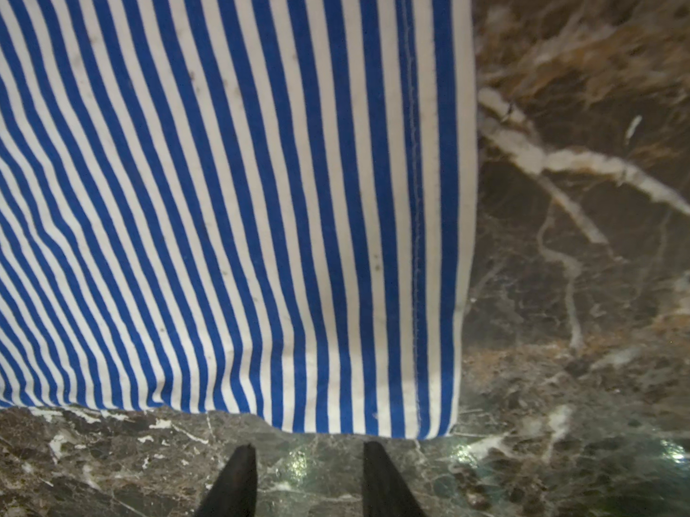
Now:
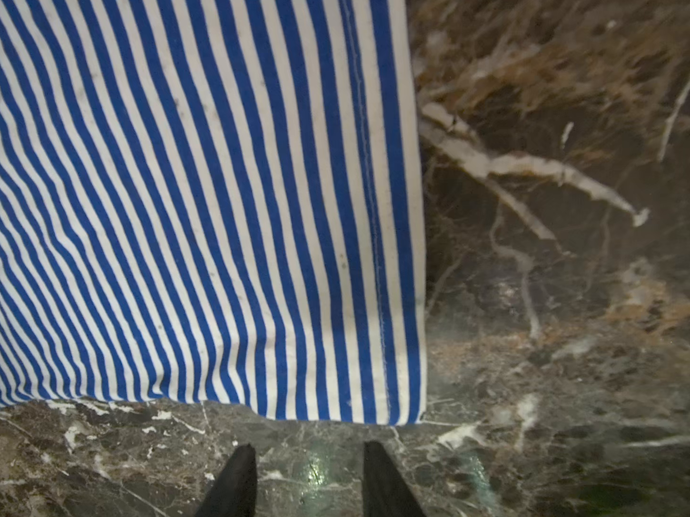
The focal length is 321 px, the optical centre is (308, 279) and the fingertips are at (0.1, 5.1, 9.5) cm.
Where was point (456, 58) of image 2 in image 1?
[518, 38]
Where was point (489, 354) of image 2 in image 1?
[525, 364]
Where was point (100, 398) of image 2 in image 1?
[92, 406]
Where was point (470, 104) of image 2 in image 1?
[530, 92]
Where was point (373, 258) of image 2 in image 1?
[412, 259]
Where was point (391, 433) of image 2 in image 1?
[412, 444]
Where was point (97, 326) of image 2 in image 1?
[89, 328]
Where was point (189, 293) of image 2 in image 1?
[197, 293]
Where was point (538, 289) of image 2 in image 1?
[584, 296]
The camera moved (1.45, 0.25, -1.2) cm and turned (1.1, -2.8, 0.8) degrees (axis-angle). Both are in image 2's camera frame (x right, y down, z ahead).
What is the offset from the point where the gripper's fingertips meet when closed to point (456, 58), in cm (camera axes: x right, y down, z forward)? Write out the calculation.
Match in image 1: (518, 38)
Lens distortion: small
With the camera's turn undone = (518, 38) rotated by (-1.1, 2.8, -0.8) degrees = (534, 37)
Shift in x = 534 − 456 = 78 px
Pixels from centre = 534 − 308 = 226 px
Depth = (focal length × move right − pixels from centre × move ahead) / shift = (321 × 1.45 − 226 × (-1.2)) / 78 = (465.45 − (-271.2)) / 78 = 736.65 / 78 = 9.4 cm
Right of the camera ≈ 4.4 cm
Down from the camera ≈ -6.1 cm
From the fingertips = (right, down, depth) − fingertips = (4.4, -6.1, 9.4) − (0.1, 5.1, 9.5) = (4.3, -11.2, -0.1) cm
Between the fingers? no
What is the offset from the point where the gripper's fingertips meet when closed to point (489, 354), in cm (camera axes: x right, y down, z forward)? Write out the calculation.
Match in image 1: (525, 364)
Lens distortion: small
With the camera's turn undone = (525, 364) rotated by (-1.1, 2.8, -0.8) degrees = (551, 371)
Shift in x = 551 − 489 = 62 px
Pixels from centre = 551 − 308 = 243 px
Depth = (focal length × move right − pixels from centre × move ahead) / shift = (321 × 1.45 − 243 × (-1.2)) / 62 = (465.45 − (-291.6)) / 62 = 757.05 / 62 = 12.2 cm
Right of the camera ≈ 6.9 cm
Down from the camera ≈ 2.7 cm
From the fingertips = (right, down, depth) − fingertips = (6.9, 2.7, 12.2) − (0.1, 5.1, 9.5) = (6.8, -2.4, 2.7) cm
Between the fingers? no
